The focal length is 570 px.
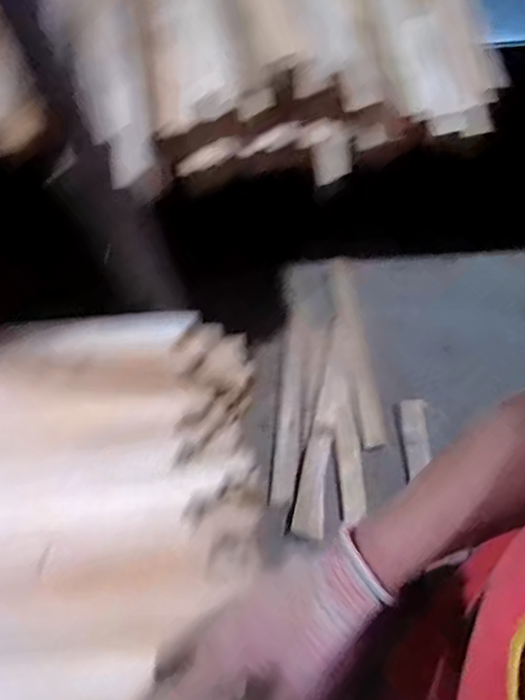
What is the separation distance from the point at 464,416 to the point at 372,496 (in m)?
0.326

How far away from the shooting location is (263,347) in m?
1.423

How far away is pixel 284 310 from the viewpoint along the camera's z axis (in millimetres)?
1458

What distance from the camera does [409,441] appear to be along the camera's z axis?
1432 mm

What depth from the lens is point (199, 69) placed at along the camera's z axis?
686mm

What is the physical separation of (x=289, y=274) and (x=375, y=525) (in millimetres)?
1100

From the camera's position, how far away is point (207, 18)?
0.694 m

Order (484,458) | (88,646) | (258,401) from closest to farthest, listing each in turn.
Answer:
(484,458)
(88,646)
(258,401)

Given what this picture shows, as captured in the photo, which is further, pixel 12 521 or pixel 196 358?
pixel 196 358

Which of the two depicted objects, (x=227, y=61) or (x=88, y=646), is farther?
(x=227, y=61)

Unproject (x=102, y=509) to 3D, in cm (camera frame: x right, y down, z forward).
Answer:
(-15.8, 15.5, 59.0)

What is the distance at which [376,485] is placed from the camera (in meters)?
1.410

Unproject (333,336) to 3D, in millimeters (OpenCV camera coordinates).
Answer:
(186, -40, 1480)

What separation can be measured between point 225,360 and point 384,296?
86.8 centimetres

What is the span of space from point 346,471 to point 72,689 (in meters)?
0.966

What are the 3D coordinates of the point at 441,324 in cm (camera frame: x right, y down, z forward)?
(47.5, -7.1, 151.1)

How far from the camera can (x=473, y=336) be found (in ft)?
4.964

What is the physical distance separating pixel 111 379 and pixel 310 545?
840mm

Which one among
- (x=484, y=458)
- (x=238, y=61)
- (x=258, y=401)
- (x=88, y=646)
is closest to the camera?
(x=484, y=458)

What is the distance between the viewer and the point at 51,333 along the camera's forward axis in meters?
0.699

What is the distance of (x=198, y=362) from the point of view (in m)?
0.699

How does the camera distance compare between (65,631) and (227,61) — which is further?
(227,61)

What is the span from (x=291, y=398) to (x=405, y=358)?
321 millimetres
